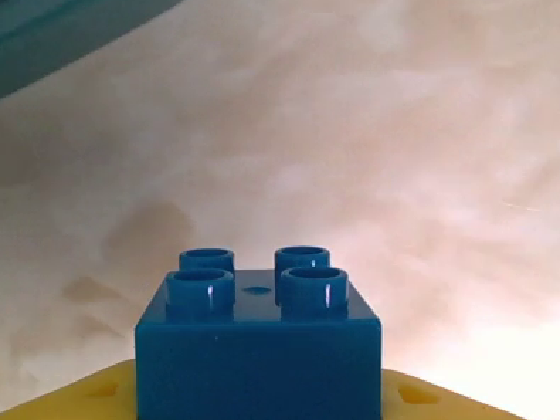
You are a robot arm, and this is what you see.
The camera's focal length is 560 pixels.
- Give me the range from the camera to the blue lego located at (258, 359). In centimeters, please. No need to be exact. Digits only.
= 7
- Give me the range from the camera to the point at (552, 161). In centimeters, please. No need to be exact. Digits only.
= 16
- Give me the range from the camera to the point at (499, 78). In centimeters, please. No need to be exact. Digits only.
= 16
